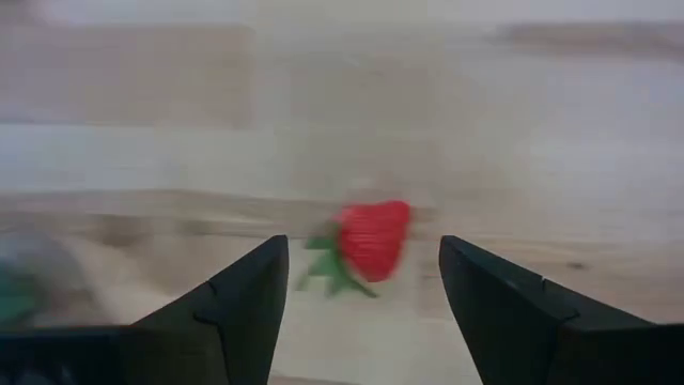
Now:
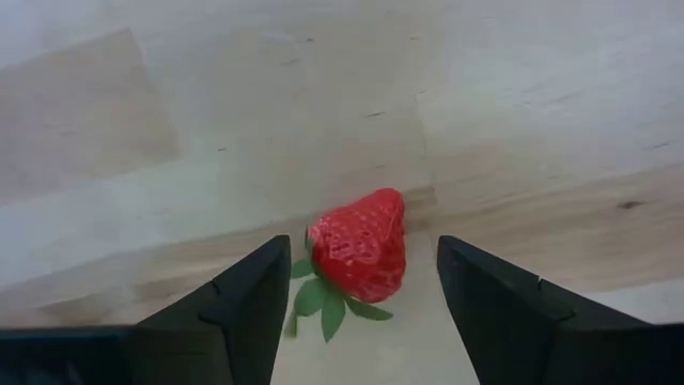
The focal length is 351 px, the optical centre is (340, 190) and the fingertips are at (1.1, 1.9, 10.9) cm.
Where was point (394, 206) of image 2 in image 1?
[404, 216]
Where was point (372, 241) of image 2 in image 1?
[383, 236]
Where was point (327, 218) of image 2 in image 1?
[353, 209]
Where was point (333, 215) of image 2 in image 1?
[358, 208]
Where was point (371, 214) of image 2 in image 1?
[387, 216]
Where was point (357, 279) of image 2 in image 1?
[364, 260]
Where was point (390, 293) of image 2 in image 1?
[385, 278]
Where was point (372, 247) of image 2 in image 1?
[382, 240]
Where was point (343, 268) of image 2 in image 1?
[356, 250]
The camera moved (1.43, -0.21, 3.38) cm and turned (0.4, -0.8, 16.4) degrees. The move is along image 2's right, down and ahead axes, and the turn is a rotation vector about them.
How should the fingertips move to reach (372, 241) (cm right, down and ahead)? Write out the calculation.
Same point in image 1: (383, 236)
Lens distortion: small
Without the rotation = (383, 236) rotated by (-0.4, 0.8, -16.4) degrees = (400, 224)
Shift in x = 400 - 372 = 28 px
Pixels from centre = 400 - 340 = 60 px
Depth = (focal length * move right - pixels from centre * move ahead) / shift = (351 * 1.43 - 60 * 3.38) / 28 = (501.93 - 202.8) / 28 = 299.13 / 28 = 10.7 cm
Right of the camera = (x - centre x) * depth / focal length = (372 - 340) * 10.7 / 351 = 1.0 cm
Down from the camera = (y - centre y) * depth / focal length = (241 - 190) * 10.7 / 351 = 1.6 cm
From the fingertips = (right, down, depth) - fingertips = (1.0, 1.6, 10.7) - (1.1, 1.9, 10.9) = (-0.1, -0.3, -0.2) cm
Would the fingertips close on that exact spot? yes
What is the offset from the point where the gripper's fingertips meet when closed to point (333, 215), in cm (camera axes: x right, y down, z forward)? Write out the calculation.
Same point in image 1: (358, 208)
Lens distortion: small
Without the rotation = (358, 208) rotated by (-0.4, 0.8, -16.4) degrees = (368, 204)
Shift in x = 368 - 333 = 35 px
Pixels from centre = 368 - 340 = 28 px
Depth = (focal length * move right - pixels from centre * move ahead) / shift = (351 * 1.43 - 28 * 3.38) / 35 = (501.93 - 94.64) / 35 = 407.29 / 35 = 11.6 cm
Right of the camera = (x - centre x) * depth / focal length = (333 - 340) * 11.6 / 351 = -0.2 cm
Down from the camera = (y - centre y) * depth / focal length = (215 - 190) * 11.6 / 351 = 0.8 cm
From the fingertips = (right, down, depth) - fingertips = (-0.2, 0.8, 11.6) - (1.1, 1.9, 10.9) = (-1.3, -1.1, 0.7) cm
Would the fingertips close on that exact spot? maybe
